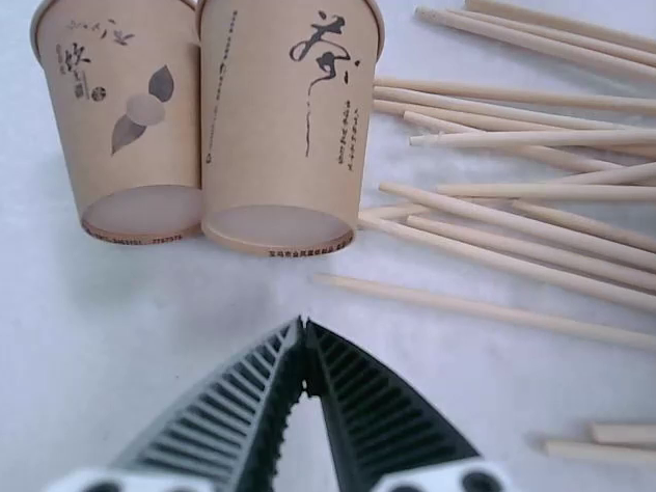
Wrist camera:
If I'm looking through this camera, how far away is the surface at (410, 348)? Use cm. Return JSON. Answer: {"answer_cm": 17.3}
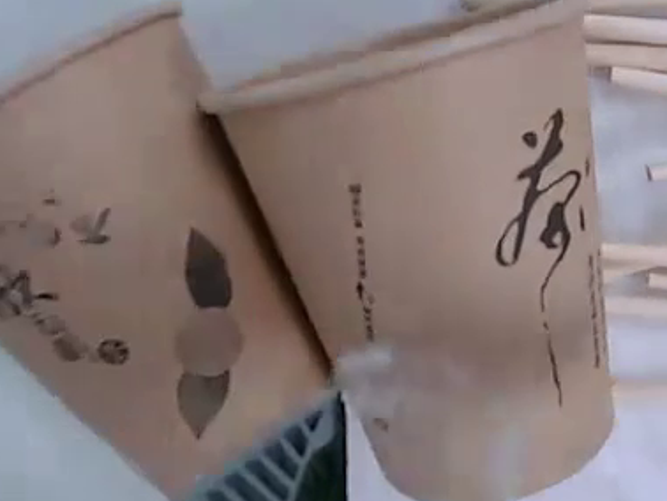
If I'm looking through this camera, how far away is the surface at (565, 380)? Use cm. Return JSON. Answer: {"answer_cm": 14.9}
